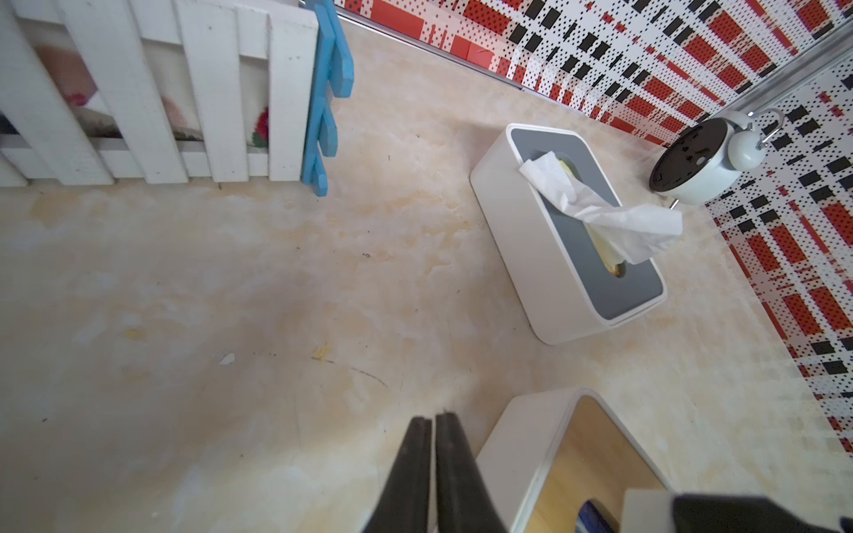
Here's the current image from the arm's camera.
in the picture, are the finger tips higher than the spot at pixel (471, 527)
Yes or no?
yes
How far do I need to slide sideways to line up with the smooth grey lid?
right: 149 millimetres
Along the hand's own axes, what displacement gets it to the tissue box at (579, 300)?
right: 110 millimetres / down: 35 millimetres / forward: 124 millimetres
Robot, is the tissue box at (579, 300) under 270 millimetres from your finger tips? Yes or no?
yes
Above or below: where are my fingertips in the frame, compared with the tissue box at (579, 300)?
below
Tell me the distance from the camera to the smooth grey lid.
238 millimetres
